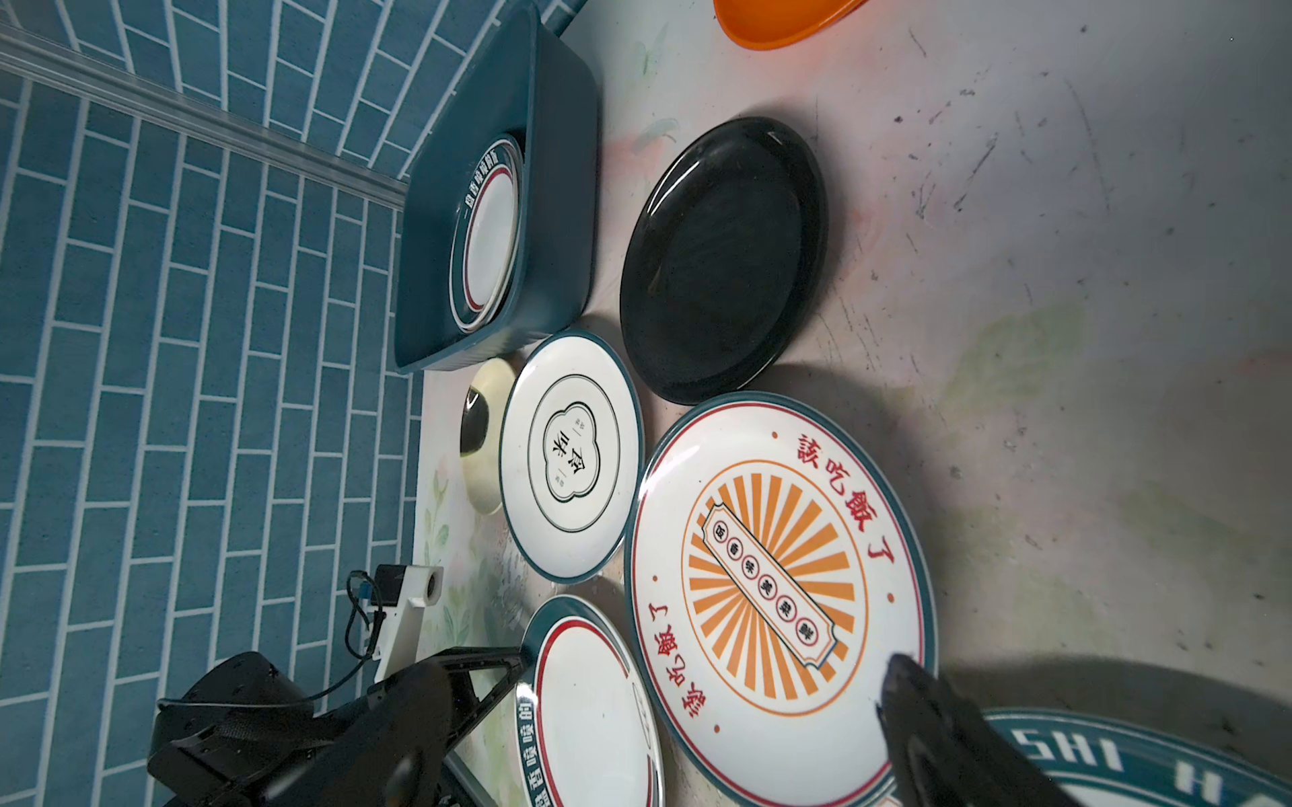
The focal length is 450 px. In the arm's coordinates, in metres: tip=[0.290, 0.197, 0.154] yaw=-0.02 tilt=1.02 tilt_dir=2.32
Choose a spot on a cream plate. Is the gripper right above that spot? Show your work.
Cream plate: at (774, 561)
Where the gripper would land: (892, 604)
Gap right in the picture ≈ -0.059 m
Gap up in the picture ≈ 0.011 m
Picture right, in the arm's axes = (cos(yaw), sin(yaw)) = (cos(-0.02), sin(-0.02)) = (1.000, -0.020)
Picture up, in the arm's axes = (-sin(yaw), cos(yaw)) = (0.020, 1.000)
Move = gap right · picture right + gap up · picture up = -0.059 · (1.000, -0.020) + 0.011 · (0.020, 1.000) = (-0.059, 0.012) m
New position = tip + move = (0.290, 0.197) + (-0.059, 0.012) = (0.231, 0.209) m
Length of the move = √((-0.059)² + 0.012²) = 0.060 m
Lined up (within 0.02 m)? 0.060 ≥ 0.02, so no
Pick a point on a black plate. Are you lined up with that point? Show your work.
Black plate: at (724, 259)
Where the gripper would land: (892, 604)
Gap right in the picture ≈ -0.079 m
Gap up in the picture ≈ 0.171 m
Picture right, in the arm's axes = (cos(yaw), sin(yaw)) = (cos(-0.02), sin(-0.02)) = (1.000, -0.020)
Picture up, in the arm's axes = (-sin(yaw), cos(yaw)) = (0.020, 1.000)
Move = gap right · picture right + gap up · picture up = -0.079 · (1.000, -0.020) + 0.171 · (0.020, 1.000) = (-0.076, 0.173) m
New position = tip + move = (0.290, 0.197) + (-0.076, 0.173) = (0.214, 0.370) m
Length of the move = √((-0.076)² + 0.173²) = 0.189 m
Lined up (within 0.02 m)? 0.189 ≥ 0.02, so no
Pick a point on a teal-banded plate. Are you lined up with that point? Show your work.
Teal-banded plate: at (585, 724)
Where the gripper would land: (892, 604)
Gap right in the picture ≈ -0.237 m
Gap up in the picture ≈ -0.111 m
Picture right, in the arm's axes = (cos(yaw), sin(yaw)) = (cos(-0.02), sin(-0.02)) = (1.000, -0.020)
Picture up, in the arm's axes = (-sin(yaw), cos(yaw)) = (0.020, 1.000)
Move = gap right · picture right + gap up · picture up = -0.237 · (1.000, -0.020) + (-0.111) · (0.020, 1.000) = (-0.239, -0.106) m
New position = tip + move = (0.290, 0.197) + (-0.239, -0.106) = (0.051, 0.091) m
Length of the move = √((-0.239)² + (-0.106)²) = 0.261 m
Lined up (within 0.02 m)? 0.261 ≥ 0.02, so no
